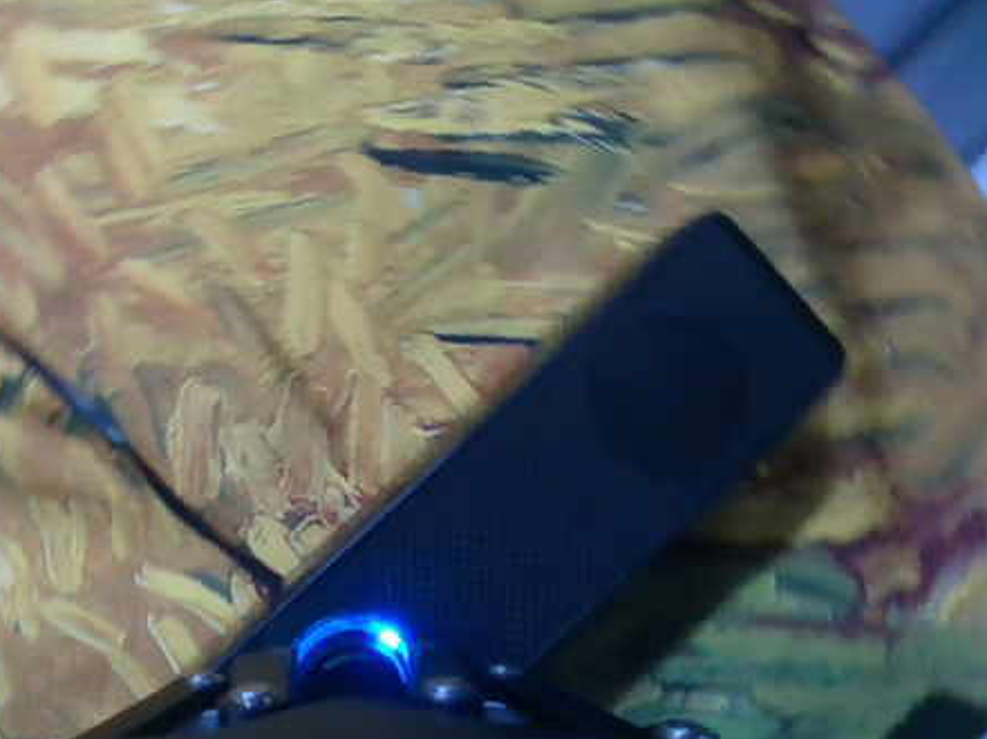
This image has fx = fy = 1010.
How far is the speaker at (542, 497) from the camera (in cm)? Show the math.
True span ≈ 5.6 cm
Endpoints: (475, 426), (622, 583)
Span in the image = √((622 − 475)² + (583 − 426)²) = 215 px
Distance = focal length × true span / span in the image = 1010 × 5.6 / 215 = 26.3 cm
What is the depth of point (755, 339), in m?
0.267
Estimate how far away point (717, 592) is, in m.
0.317
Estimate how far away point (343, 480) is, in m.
0.318
